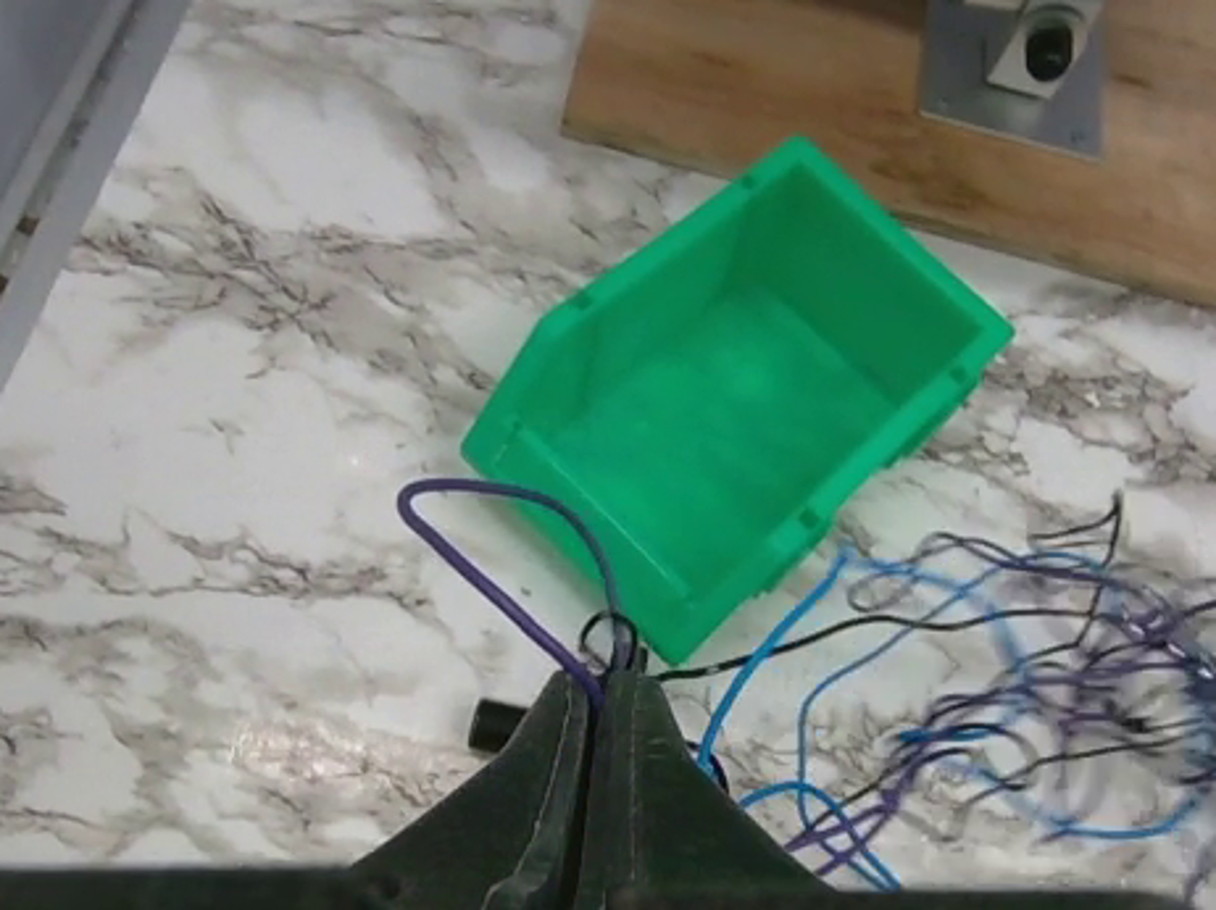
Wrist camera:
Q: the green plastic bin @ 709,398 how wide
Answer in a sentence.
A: The physical width of the green plastic bin @ 709,398 comes out to 11.9 cm.
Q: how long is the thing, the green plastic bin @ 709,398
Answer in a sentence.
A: The longest side of the green plastic bin @ 709,398 is approximately 16.9 cm.
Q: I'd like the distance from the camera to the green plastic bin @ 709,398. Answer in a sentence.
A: From where the picture was taken, the green plastic bin @ 709,398 is about 45.2 cm away.
